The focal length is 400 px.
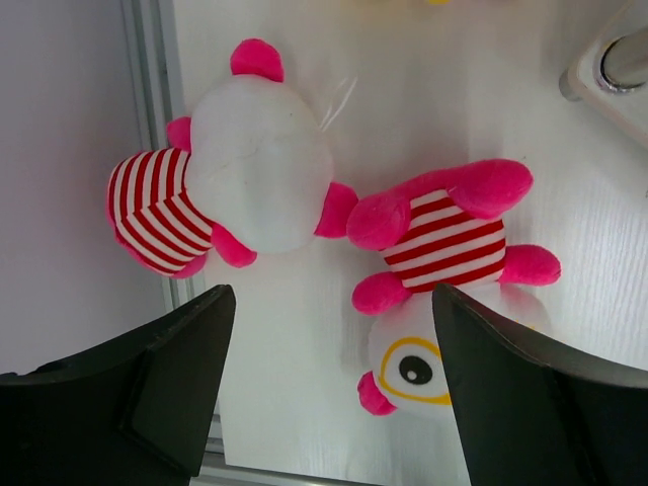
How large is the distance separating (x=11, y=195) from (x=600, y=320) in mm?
436

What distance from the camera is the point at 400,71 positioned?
0.949 ft

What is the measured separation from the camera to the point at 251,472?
1.335 feet

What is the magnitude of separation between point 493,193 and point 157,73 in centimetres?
30.4

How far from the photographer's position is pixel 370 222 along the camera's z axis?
0.793 feet

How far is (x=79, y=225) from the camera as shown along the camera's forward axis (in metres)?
0.320

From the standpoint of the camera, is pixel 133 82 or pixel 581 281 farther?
pixel 133 82

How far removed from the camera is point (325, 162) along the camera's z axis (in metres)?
0.260

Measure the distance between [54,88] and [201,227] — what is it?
6.17 inches

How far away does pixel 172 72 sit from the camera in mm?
341

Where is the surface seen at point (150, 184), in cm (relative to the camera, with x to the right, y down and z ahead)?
(-12.7, -4.2, 28.0)

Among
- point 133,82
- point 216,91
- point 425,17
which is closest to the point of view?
point 216,91

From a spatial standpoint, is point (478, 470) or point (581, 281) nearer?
point (478, 470)

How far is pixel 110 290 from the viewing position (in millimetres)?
354

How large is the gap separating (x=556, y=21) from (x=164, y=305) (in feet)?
1.385

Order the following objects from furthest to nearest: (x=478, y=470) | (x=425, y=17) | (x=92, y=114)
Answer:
1. (x=92, y=114)
2. (x=425, y=17)
3. (x=478, y=470)

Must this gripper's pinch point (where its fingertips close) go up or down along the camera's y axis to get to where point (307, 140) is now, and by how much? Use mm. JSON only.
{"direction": "up", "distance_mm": 84}

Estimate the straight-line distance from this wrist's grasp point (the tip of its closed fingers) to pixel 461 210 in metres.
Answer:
0.135

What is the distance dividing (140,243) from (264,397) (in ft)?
0.627

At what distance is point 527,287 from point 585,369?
0.846 feet

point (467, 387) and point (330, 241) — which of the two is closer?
point (467, 387)

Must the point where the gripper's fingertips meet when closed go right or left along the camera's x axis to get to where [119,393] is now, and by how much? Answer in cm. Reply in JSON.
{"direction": "left", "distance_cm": 3.9}

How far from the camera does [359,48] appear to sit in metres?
0.291

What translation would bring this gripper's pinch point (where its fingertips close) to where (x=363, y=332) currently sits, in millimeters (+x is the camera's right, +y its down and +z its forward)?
(29, 58, 194)

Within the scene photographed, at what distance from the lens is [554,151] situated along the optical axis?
28.0 centimetres

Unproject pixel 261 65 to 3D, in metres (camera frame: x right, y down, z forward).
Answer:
(-0.044, -0.116, 0.256)

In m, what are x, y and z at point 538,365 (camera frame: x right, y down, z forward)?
(0.039, 0.023, 0.073)
